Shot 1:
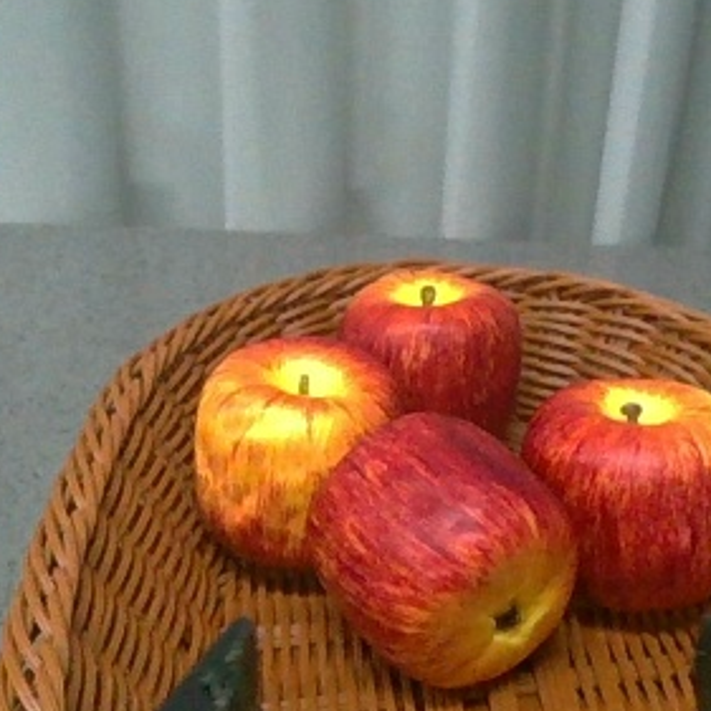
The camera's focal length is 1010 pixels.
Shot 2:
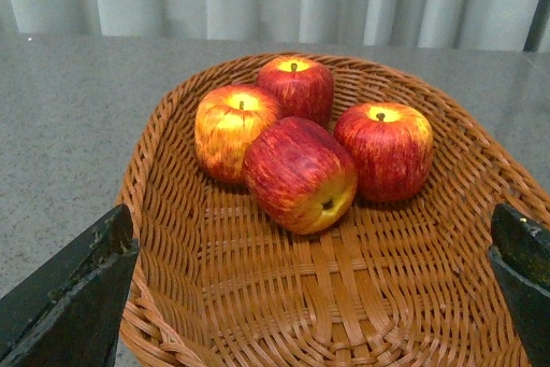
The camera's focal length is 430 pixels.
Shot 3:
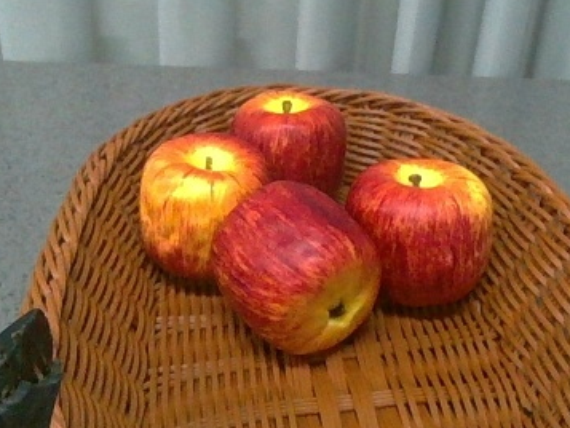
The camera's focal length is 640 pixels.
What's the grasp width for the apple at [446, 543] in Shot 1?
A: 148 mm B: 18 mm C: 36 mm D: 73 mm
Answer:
D
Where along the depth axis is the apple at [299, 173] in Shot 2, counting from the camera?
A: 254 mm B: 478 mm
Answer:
A
